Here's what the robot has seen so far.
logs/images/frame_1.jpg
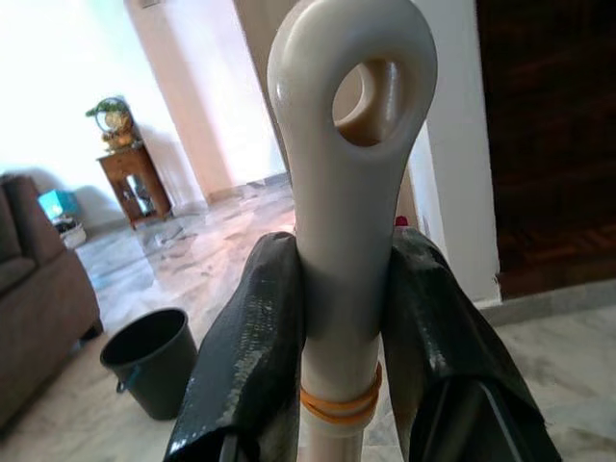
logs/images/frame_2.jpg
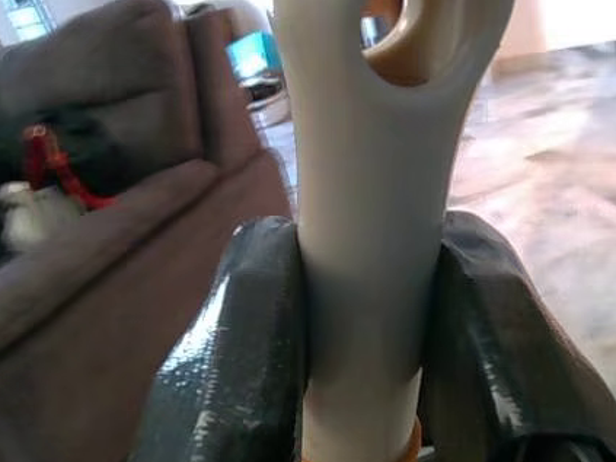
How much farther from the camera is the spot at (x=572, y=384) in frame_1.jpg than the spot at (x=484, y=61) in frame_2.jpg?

78 cm

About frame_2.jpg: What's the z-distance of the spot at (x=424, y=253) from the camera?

~8 cm

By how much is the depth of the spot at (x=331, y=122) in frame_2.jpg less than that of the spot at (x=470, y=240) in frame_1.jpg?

89 cm

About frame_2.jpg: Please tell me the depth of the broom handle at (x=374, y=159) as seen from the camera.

~7 cm

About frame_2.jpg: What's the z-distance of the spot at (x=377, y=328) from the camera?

~8 cm

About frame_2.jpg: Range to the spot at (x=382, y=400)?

~9 cm

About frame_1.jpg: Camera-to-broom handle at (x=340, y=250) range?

~8 cm

